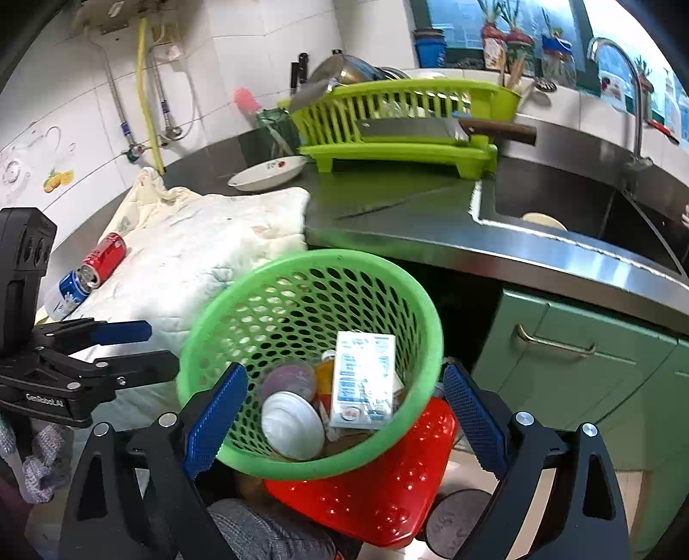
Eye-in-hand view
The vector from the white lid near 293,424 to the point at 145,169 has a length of 70 centimetres.
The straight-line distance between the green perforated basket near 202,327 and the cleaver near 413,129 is 42 centimetres.
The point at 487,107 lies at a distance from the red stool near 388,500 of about 62 centimetres.
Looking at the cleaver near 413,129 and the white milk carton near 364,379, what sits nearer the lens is the white milk carton.
